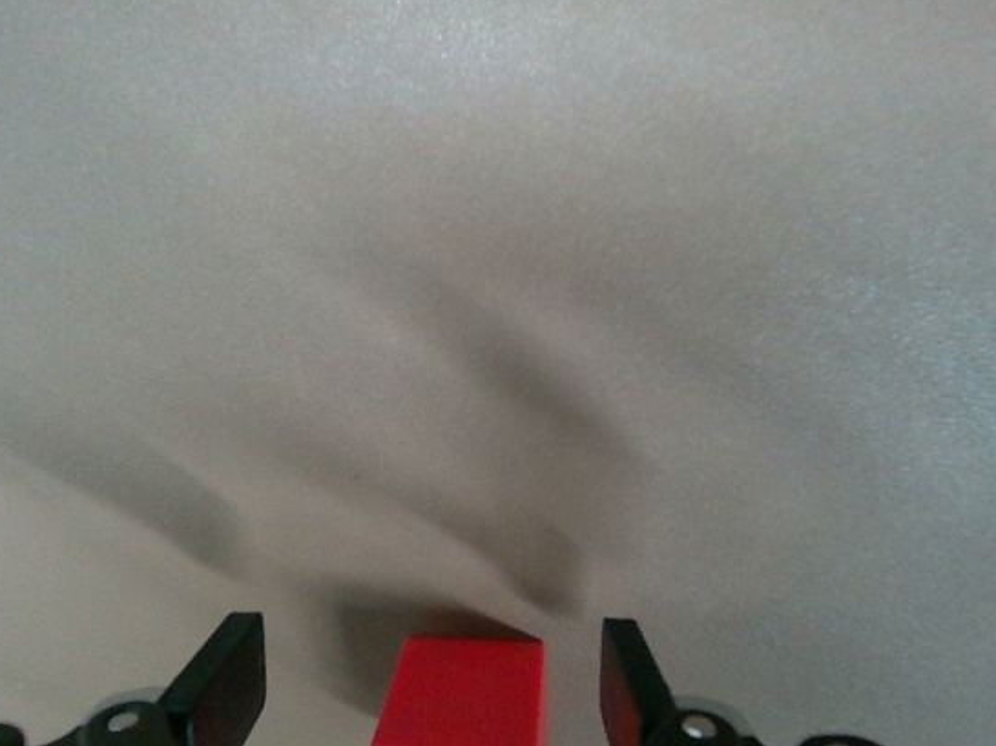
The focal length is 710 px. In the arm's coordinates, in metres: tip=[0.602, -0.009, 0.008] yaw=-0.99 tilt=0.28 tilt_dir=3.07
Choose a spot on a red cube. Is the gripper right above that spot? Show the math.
Red cube: at (462, 735)
Where the gripper would land: (431, 672)
Error right in the image ≈ 0.013 m
Error up in the image ≈ 0.008 m, after correcting for the viewing angle (in raw pixels, the point is below the landing spot)
Image right, in the arm's axes = (cos(yaw), sin(yaw)) = (cos(-0.99), sin(-0.99)) = (0.549, -0.836)
Image up, in the arm's axes = (-sin(yaw), cos(yaw)) = (0.836, 0.549)
Move = error right × image right + error up × image up = 0.013 × (0.549, -0.836) + 0.008 × (0.836, 0.549) = (0.014, -0.006) m
New position = tip + move = (0.602, -0.009) + (0.014, -0.006) = (0.616, -0.015) m
Distance to move = √(0.014² + (-0.006)²) = 0.015 m
Lined up (within 0.02 m)? 0.015 < 0.02, so yes
